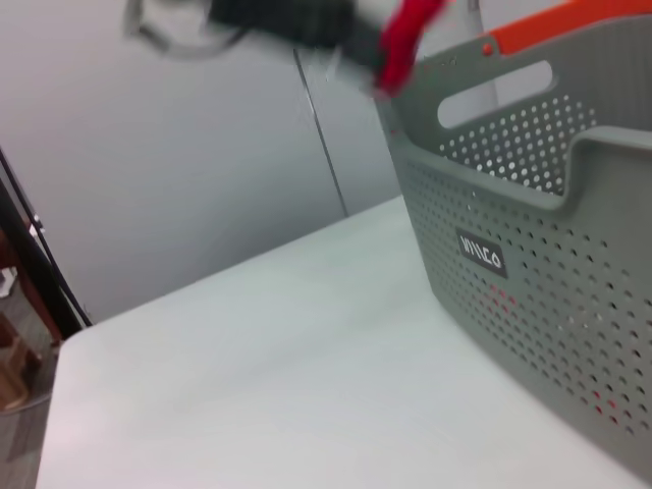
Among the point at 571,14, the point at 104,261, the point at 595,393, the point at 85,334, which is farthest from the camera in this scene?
the point at 104,261

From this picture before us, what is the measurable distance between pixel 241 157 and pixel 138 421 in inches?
15.81

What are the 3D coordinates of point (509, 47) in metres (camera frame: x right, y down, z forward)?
(0.148, -0.168, 0.520)

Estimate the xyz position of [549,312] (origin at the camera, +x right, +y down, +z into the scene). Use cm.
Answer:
(11.3, 3.3, 32.3)

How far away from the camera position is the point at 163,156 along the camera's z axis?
799 millimetres

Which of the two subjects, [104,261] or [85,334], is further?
[104,261]

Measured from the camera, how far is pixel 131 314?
0.724 metres

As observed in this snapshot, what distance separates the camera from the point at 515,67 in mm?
524

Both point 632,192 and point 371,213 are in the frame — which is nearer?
point 632,192

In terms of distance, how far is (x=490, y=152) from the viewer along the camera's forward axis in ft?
1.784

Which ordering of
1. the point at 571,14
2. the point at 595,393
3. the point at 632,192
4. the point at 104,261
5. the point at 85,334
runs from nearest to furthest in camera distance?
the point at 632,192, the point at 595,393, the point at 571,14, the point at 85,334, the point at 104,261

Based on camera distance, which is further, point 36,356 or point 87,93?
point 36,356

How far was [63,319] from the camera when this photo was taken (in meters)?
1.113

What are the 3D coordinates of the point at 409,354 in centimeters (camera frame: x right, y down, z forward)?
(6.0, 8.3, 48.2)

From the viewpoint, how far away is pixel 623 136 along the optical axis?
8.52 inches

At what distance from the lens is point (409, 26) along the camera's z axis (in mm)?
409

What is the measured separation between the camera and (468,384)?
42.9 cm

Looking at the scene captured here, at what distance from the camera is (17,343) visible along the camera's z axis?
2516 millimetres

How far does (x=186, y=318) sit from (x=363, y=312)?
21.4 centimetres

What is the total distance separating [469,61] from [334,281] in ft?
0.821

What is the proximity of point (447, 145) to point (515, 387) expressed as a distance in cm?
21.7

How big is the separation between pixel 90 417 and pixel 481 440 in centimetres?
34.8

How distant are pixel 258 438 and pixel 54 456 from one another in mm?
186
